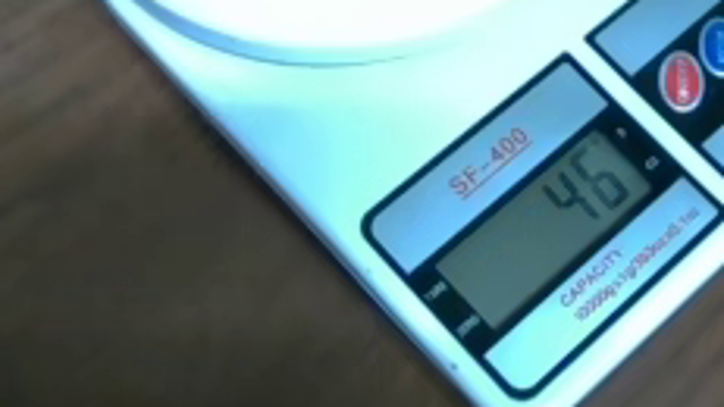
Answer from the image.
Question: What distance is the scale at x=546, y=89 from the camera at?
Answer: 24.4 cm

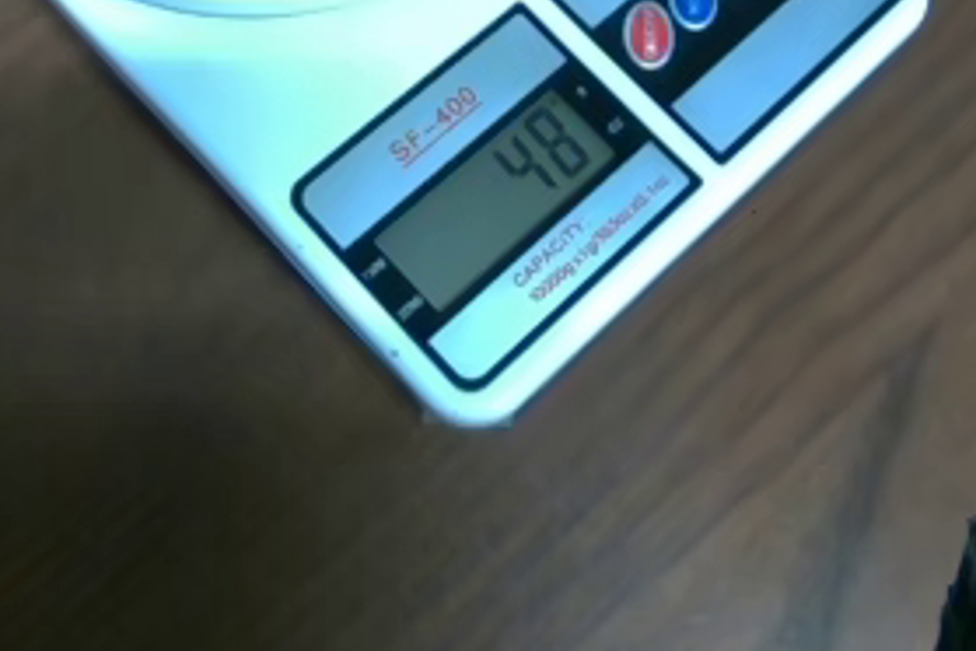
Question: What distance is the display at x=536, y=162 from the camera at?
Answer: 23.5 cm

